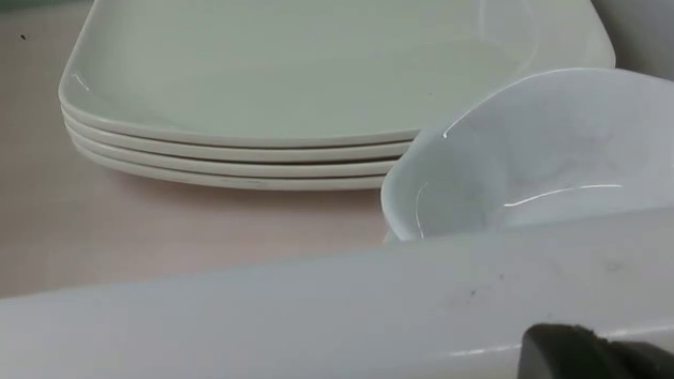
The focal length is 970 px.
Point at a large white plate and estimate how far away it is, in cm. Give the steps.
Pixel: (289, 32)
Opposite edges: (75, 47), (592, 6)
Size in pixels = sqrt((592 - 75)^2 + (47 - 6)^2) = 519 px
Real size: about 24.1 cm
Distance = focal length * real size / size in pixels = 970 * 24.1 / 519 = 45.0 cm
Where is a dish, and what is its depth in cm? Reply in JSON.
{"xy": [589, 142], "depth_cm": 32.1}
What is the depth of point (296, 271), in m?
0.158
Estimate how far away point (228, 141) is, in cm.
38.1
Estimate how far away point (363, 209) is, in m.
0.399
